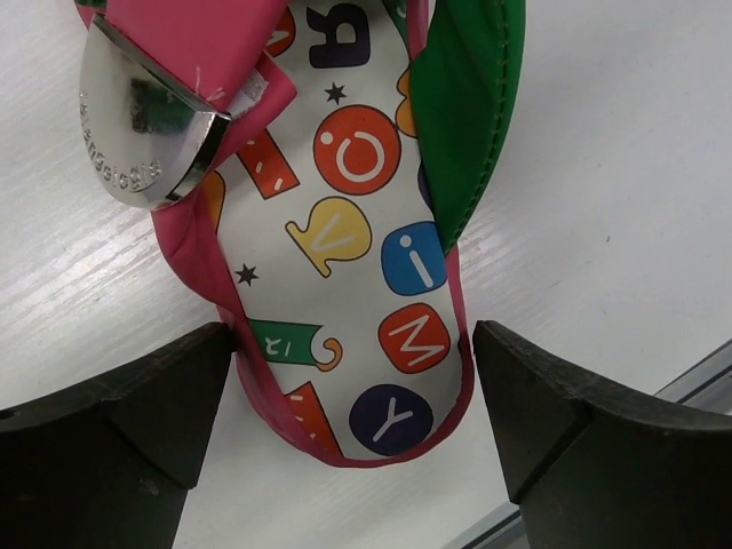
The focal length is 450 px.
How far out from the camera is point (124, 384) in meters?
0.091

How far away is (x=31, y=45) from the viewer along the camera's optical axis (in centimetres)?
14.3

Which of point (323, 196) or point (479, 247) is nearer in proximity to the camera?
point (323, 196)

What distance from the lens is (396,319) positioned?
14.1cm

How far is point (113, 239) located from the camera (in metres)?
0.155

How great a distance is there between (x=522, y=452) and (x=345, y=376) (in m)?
0.057

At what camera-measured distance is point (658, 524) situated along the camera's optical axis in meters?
0.062

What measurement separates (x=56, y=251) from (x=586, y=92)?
206 millimetres

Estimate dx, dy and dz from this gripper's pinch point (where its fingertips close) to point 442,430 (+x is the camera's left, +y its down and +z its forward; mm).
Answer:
(-30, 34, 1)

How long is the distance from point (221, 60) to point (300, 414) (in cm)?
10.1

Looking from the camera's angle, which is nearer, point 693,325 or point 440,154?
point 440,154

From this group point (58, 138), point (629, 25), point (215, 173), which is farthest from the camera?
point (629, 25)

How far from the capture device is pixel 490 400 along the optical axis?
13.7 centimetres

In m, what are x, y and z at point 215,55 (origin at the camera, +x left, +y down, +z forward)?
(0.029, -0.043, 0.084)

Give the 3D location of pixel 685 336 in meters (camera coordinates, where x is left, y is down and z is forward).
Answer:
(-0.144, 0.025, 0.201)

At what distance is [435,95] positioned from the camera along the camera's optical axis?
0.405 feet

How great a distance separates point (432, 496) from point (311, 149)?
15.2 centimetres

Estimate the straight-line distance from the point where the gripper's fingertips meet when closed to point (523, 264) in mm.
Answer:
79

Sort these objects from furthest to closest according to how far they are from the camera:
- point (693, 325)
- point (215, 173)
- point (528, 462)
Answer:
point (693, 325) > point (215, 173) > point (528, 462)

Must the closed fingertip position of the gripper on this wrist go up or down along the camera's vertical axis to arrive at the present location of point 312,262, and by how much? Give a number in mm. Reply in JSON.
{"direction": "up", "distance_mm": 22}

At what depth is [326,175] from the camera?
13.2 cm

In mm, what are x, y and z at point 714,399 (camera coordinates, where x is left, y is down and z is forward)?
(-166, 57, 213)

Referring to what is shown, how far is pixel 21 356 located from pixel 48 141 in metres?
0.075

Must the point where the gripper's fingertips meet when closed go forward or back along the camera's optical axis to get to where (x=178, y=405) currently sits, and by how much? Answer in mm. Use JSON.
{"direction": "back", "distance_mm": 39}

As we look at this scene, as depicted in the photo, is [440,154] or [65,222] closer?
[440,154]

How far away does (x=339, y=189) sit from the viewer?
0.133 meters
